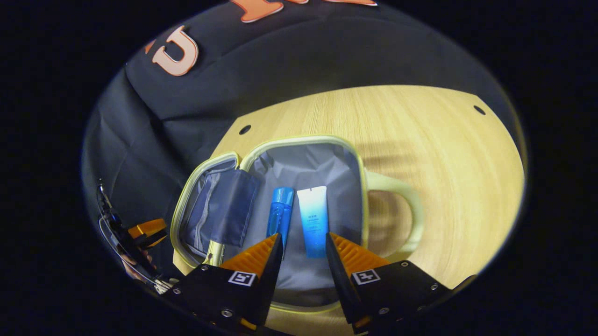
Input: The white-to-blue tube at pixel [313, 219] — how wide is it in reality? Reply in plain English.
Output: The white-to-blue tube at pixel [313, 219]: about 38 millimetres.
